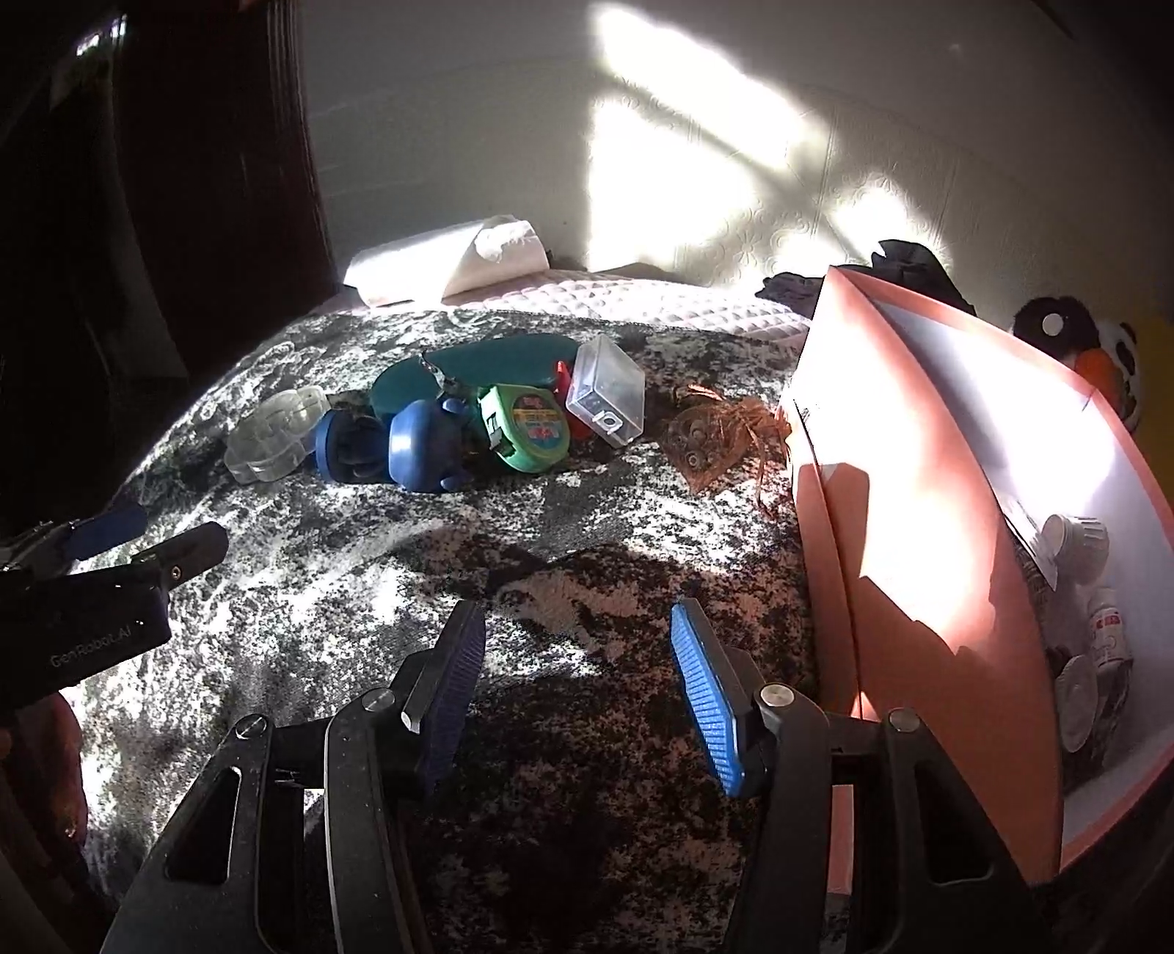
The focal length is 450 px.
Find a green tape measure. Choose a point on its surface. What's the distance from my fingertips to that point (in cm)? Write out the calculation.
Where the fingertips would meet: pixel (579, 620), depth ≈ 12.9 cm
Green tape measure: pixel (533, 430), depth ≈ 26.3 cm
Forward = object depth - fingertip depth = 26.3 - 12.9 = 13.4 cm
Right of the fingertips ≈ -2.6 cm
Down from the fingertips ≈ -7.5 cm
Straight-line distance = sqrt(forward^2 + right^2 + down^2) = sqrt(13.4^2 + (-2.6)^2 + (-7.5)^2) = 15.6 cm
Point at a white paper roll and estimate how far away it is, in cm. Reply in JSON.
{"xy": [448, 257], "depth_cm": 42.6}
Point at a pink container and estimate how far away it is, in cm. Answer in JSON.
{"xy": [932, 529], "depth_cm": 12.0}
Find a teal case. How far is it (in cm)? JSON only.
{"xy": [478, 368], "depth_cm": 29.2}
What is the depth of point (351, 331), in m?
0.424
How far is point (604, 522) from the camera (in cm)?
25.1
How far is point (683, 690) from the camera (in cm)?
18.4
